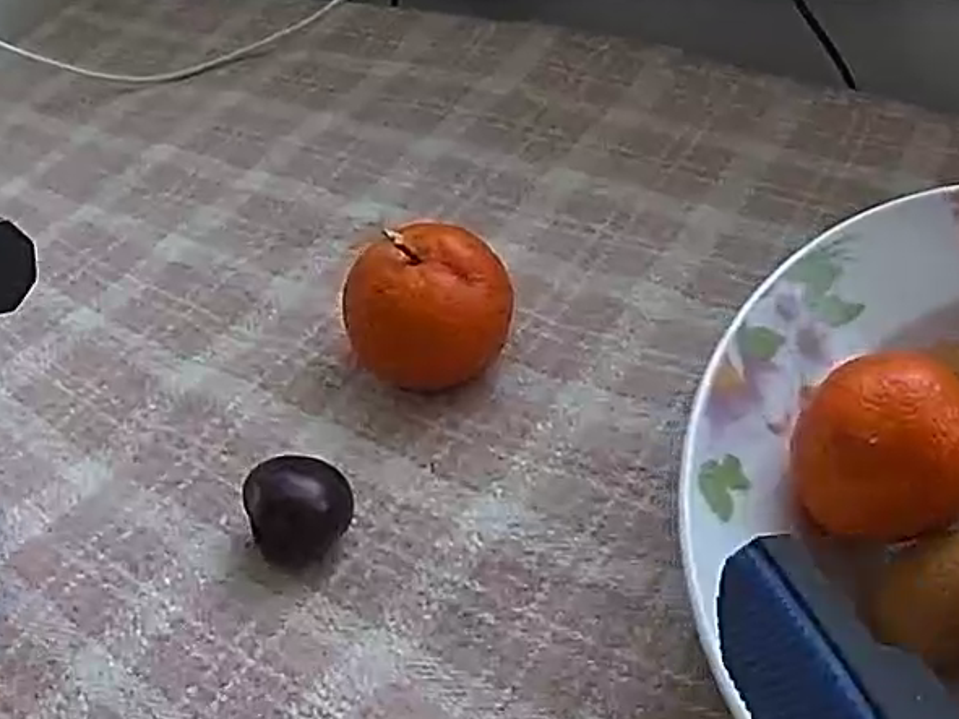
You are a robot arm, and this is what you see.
**Grasp planning: width of the tangerine (cm)? Tell me briefly.**
The real-world width of the tangerine is close to 4.1 centimetres.

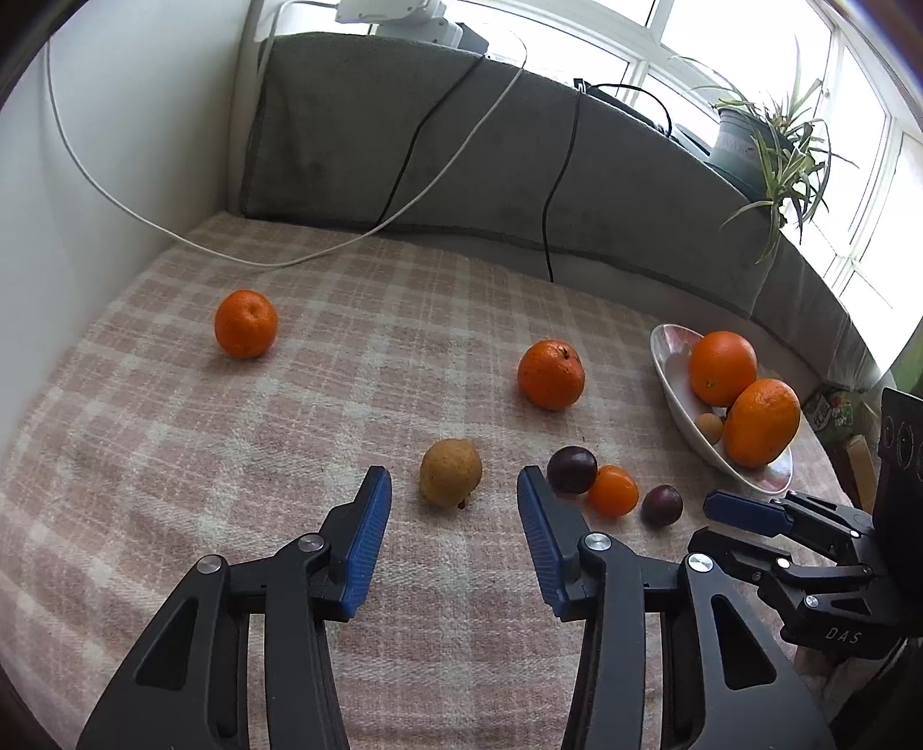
**Grasp planning: width of the brown round fruit (cm)? Tell me briefly.**
The real-world width of the brown round fruit is close to 2.6 centimetres.

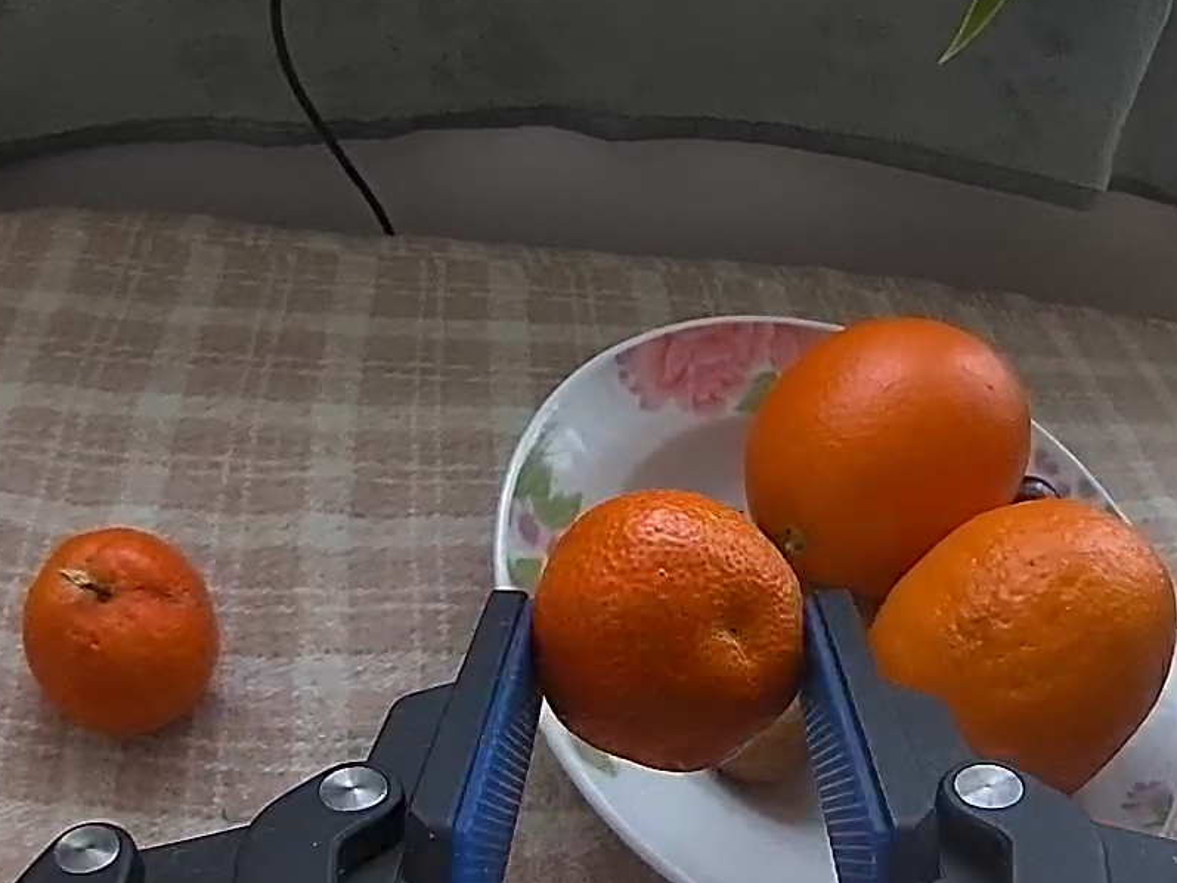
**Grasp planning: width of the mandarin (cm)? Tell me briefly.**
The real-world width of the mandarin is close to 3.3 centimetres.

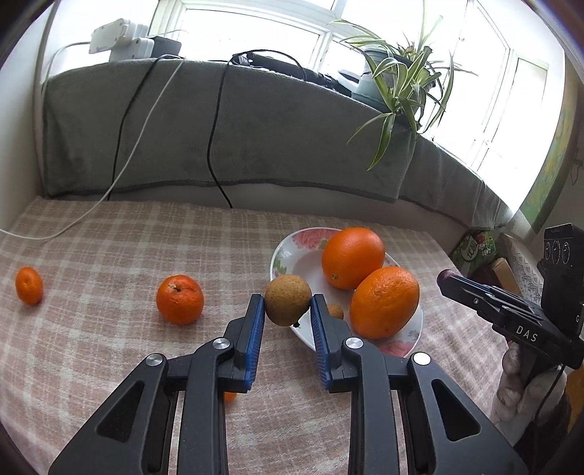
**Grasp planning: width of the round brown fruit (cm)? Tell me briefly.**
The real-world width of the round brown fruit is close to 2.4 centimetres.

